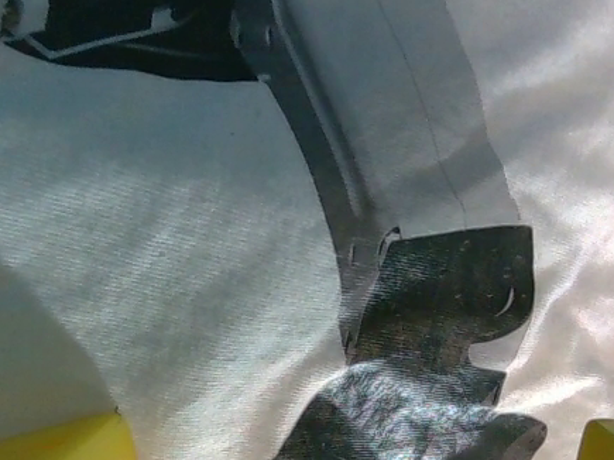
### What's the range from the camera to point (393, 425)?
A: 11.9cm
B: 24.1cm
A

### How far into the scene is point (117, 115), counting from the camera?
A: 8.2cm
B: 11.5cm
A

### What's the distance from my viewpoint to point (408, 19)?
A: 9.6cm
B: 5.5cm
A

### Estimate how far from the lens point (113, 11) is.
A: 8.3cm
B: 4.1cm
A

### What's the depth of point (150, 346) in this frame?
A: 14.2cm
B: 8.9cm
B

### Could you tell me how far apart point (14, 345) and point (117, 115) really are?
A: 3.7cm
B: 7.7cm
A

### What's the range from the camera to point (373, 141)?
A: 1.1cm
B: 4.6cm
C: 2.2cm
D: 9.5cm
D

